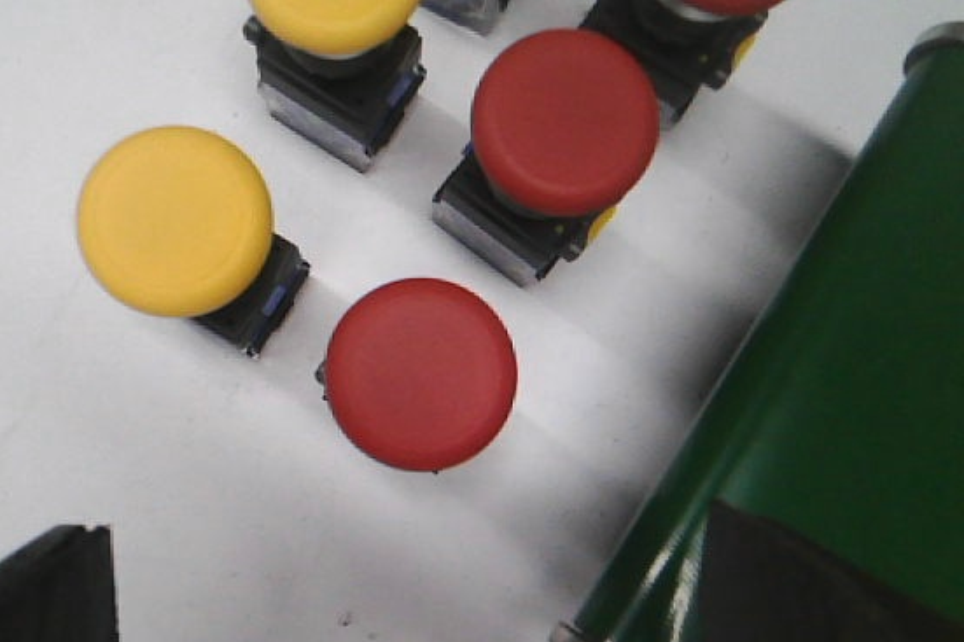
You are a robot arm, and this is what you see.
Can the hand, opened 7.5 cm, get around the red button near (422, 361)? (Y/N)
Y

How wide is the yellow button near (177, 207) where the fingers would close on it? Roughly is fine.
I'd put it at 4 cm.

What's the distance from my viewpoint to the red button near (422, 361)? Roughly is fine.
It's 17 cm away.

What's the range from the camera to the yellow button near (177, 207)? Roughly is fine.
17 cm from the camera.

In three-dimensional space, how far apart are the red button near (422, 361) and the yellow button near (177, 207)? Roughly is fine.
~6 cm

